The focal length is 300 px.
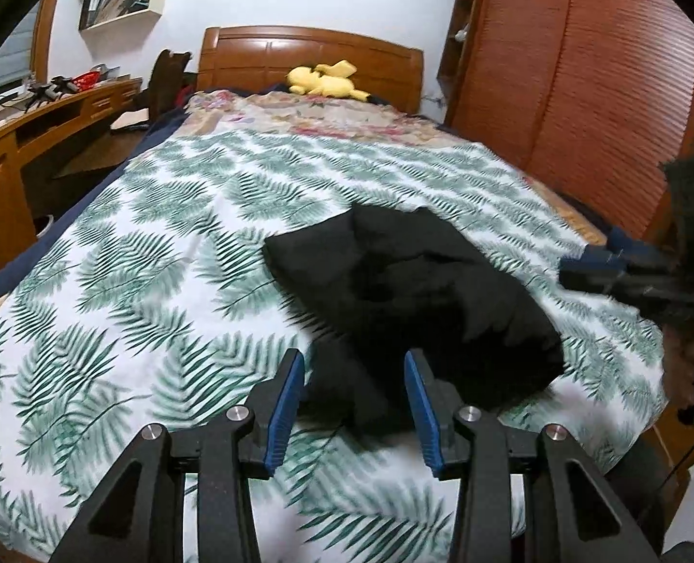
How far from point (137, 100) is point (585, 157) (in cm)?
204.9

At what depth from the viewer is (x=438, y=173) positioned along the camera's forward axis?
2.407 ft

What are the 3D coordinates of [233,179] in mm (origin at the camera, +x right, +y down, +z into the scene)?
(-211, -190, 505)

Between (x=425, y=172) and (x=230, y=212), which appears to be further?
(x=425, y=172)

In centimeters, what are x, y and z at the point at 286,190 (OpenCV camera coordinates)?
(-10.9, -16.3, 51.3)

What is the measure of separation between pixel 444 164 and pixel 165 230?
76.4 centimetres

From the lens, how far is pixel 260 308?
0.29 metres

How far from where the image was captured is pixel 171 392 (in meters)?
0.19

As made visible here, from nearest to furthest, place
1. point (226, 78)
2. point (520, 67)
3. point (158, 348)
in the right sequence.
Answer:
point (158, 348) < point (520, 67) < point (226, 78)

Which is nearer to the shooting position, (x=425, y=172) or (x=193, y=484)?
(x=193, y=484)

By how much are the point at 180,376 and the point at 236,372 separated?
0.05 metres

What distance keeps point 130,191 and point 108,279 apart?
27.8cm

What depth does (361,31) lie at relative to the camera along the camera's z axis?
132.9 cm

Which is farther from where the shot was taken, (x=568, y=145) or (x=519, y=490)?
(x=568, y=145)

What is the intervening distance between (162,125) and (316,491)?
1.19m

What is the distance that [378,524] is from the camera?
0.14 m

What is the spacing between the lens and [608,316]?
1.175ft

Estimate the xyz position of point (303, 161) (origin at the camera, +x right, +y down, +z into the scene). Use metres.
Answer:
(-0.100, -0.276, 0.643)

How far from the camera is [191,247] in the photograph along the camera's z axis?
0.34 meters

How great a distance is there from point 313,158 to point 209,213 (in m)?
0.35

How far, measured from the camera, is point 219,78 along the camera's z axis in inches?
49.23

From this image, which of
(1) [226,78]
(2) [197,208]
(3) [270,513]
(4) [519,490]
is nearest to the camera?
(3) [270,513]

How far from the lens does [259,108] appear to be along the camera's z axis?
1.11 meters
